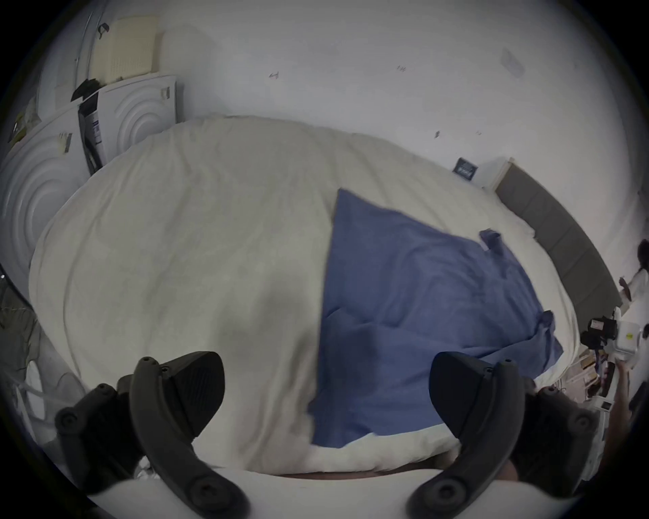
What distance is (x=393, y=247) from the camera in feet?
1.000

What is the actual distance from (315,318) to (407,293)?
0.442 ft

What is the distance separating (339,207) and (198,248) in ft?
0.791

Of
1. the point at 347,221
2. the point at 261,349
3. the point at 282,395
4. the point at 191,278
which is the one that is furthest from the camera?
the point at 347,221

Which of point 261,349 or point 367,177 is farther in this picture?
point 367,177

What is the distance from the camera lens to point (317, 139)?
2.050 ft

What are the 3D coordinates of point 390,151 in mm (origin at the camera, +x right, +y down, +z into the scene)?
(298, -493, 754)

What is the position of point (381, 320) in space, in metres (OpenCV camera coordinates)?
(0.069, 0.074, 0.220)

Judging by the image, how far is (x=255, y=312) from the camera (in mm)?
196

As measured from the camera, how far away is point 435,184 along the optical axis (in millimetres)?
618

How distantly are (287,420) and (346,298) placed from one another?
15.2 centimetres

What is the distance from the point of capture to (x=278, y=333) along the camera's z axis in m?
0.189

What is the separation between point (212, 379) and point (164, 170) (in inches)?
20.20

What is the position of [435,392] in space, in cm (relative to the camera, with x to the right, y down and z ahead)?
(5.4, 6.4, 6.8)

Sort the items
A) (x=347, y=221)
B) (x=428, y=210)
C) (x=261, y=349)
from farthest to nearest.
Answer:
1. (x=428, y=210)
2. (x=347, y=221)
3. (x=261, y=349)

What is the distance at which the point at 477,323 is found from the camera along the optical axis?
0.244 metres

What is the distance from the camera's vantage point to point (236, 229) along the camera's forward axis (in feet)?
0.858

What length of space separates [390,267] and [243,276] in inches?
8.08

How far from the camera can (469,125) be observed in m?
0.756

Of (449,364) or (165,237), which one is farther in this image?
(165,237)

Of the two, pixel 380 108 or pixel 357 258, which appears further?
pixel 380 108

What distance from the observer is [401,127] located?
869 millimetres
